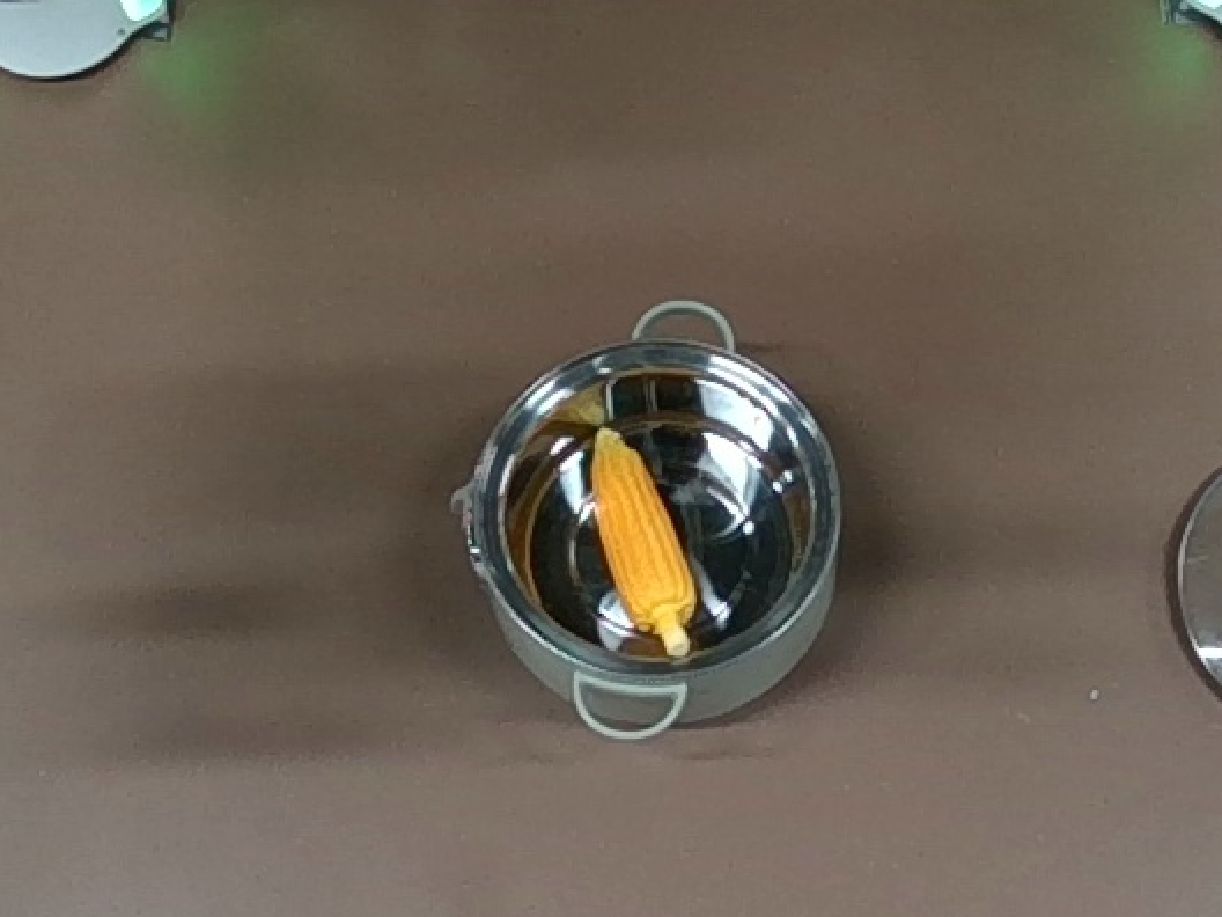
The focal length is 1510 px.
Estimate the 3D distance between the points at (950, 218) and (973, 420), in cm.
17.7
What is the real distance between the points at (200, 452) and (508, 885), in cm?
41.2
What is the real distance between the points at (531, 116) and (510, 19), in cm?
10.1
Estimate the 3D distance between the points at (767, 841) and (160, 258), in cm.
66.9
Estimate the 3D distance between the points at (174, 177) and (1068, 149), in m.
0.734
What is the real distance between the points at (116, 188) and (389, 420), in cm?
31.8
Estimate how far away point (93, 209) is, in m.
1.236
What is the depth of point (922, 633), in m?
1.096
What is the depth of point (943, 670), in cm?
108.5
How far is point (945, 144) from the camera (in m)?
1.234
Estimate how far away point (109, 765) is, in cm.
107.5
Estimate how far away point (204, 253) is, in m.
1.218
